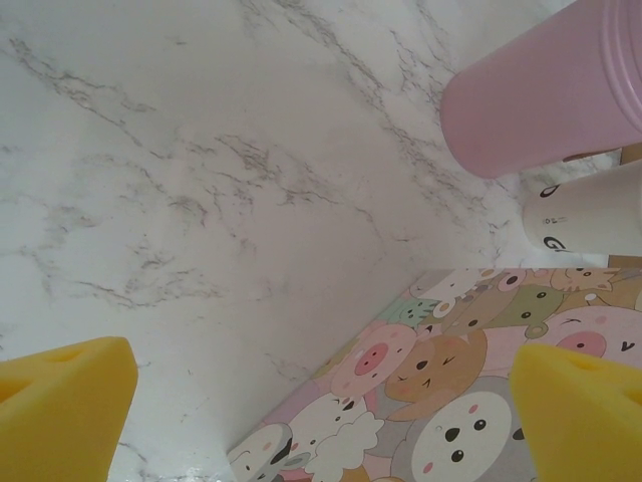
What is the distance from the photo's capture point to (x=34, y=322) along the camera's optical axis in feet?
0.70

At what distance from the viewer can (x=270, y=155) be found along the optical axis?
0.919 feet

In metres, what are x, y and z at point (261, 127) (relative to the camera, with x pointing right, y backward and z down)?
(-0.041, -0.279, -0.081)

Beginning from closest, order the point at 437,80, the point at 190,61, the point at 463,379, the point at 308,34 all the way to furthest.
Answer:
the point at 463,379, the point at 190,61, the point at 308,34, the point at 437,80

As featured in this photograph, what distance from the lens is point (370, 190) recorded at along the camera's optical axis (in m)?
0.32

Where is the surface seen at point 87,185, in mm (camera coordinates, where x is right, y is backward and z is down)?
(-137, -230, -32)

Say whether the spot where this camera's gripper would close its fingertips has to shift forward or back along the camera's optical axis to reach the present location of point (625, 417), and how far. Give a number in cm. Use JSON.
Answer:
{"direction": "back", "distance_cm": 3.4}

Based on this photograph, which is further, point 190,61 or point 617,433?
point 190,61

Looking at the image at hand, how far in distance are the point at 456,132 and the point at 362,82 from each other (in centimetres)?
9.5

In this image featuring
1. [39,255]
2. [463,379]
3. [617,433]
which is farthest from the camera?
[39,255]

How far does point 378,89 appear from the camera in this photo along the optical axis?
1.067ft

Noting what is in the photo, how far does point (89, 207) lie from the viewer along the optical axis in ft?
0.75

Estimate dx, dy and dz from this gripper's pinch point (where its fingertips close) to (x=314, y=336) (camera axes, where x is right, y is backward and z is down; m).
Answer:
(-0.004, -0.190, 0.041)

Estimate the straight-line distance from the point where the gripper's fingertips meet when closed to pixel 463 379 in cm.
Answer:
12.8

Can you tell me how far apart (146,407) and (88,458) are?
177mm

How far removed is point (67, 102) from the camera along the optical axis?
22.8cm

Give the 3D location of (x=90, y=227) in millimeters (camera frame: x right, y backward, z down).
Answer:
(-135, -229, -7)

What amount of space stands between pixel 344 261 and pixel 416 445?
0.15 meters

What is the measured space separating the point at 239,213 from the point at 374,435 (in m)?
0.16

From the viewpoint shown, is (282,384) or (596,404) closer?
(596,404)

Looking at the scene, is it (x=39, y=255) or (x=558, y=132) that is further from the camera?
(x=558, y=132)

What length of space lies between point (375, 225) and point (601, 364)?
24.0 centimetres

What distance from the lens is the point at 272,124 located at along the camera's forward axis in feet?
0.93

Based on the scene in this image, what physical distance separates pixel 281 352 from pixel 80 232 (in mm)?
148

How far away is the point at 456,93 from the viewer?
1.116 ft

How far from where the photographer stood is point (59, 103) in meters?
0.23

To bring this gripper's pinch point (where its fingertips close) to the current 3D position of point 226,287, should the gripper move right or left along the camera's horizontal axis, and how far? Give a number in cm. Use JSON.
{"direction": "left", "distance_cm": 6.3}
